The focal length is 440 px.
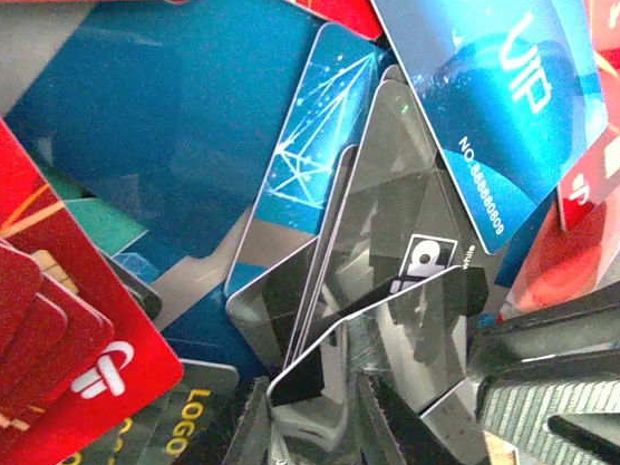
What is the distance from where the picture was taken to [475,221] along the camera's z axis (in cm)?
10.3

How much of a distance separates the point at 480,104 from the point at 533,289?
6.8cm

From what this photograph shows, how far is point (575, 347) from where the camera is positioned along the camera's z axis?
0.12 meters

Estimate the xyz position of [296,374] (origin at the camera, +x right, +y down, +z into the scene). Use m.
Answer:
(-0.003, 0.029, 0.090)

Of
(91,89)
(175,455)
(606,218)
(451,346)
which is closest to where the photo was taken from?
(91,89)

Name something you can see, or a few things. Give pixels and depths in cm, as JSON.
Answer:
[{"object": "blue VIP card", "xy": [496, 94], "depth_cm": 9.5}]

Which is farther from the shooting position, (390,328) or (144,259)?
(390,328)

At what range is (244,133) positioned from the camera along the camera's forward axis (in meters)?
0.07

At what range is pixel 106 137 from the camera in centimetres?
6.6

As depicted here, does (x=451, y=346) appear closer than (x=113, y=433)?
No

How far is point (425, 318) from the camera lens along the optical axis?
10.5 centimetres

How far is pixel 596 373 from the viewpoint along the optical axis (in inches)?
3.69

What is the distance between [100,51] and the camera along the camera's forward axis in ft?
0.21

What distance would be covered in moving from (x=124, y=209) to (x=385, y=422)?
5.5 cm

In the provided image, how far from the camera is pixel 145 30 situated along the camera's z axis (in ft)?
0.21

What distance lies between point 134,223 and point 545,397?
9.4 centimetres

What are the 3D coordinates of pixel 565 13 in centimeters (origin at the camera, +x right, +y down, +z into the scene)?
(5.8, -5.0, 9.9)

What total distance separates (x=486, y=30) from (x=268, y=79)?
0.05 m
